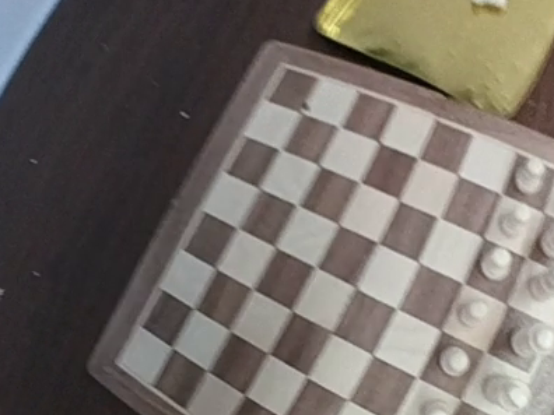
Depth reading at the point at 349,333?
A: 185 mm B: 272 mm
Answer: B
what depth is the point at 165,369 at
A: 297 mm B: 447 mm C: 1012 mm D: 672 mm
Answer: A
Which is the more faraway one, the point at 364,235 or the point at 358,45?
A: the point at 358,45 B: the point at 364,235
Answer: A
